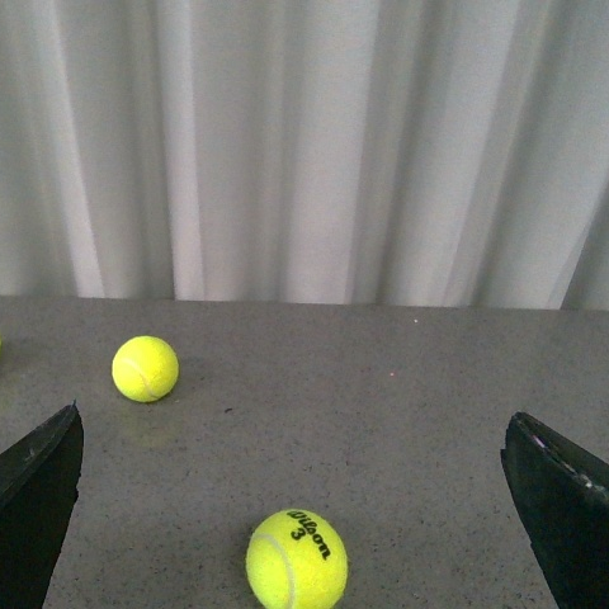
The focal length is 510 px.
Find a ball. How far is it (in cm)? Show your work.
Pixel: (297, 558)
Endpoints: (245, 558), (348, 558)
Apparent size = 348 - 245 = 103 px
Physical size: about 6.9 cm
Depth = focal length * physical size / apparent size = 510 * 6.9 / 103 = 34.2 cm
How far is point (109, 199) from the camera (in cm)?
64.9
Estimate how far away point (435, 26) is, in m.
0.557
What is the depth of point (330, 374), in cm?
57.4
